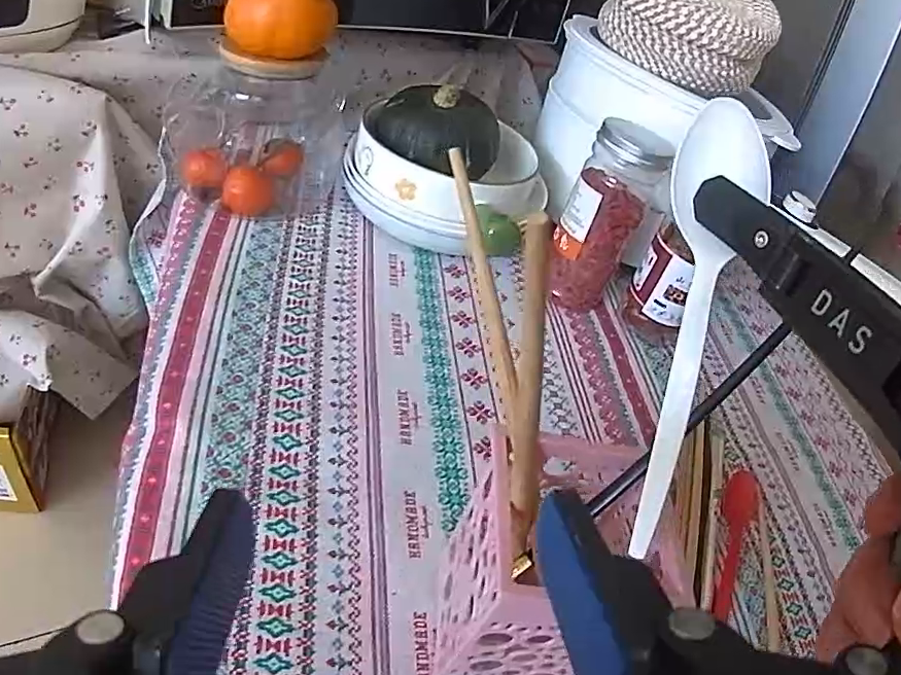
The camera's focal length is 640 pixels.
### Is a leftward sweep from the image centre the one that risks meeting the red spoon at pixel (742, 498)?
no

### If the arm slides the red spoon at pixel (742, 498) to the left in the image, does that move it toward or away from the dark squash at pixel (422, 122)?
toward

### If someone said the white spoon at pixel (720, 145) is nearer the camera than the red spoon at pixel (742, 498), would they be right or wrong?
right

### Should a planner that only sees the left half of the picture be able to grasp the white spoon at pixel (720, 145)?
no

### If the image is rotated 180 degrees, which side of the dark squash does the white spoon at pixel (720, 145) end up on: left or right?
left

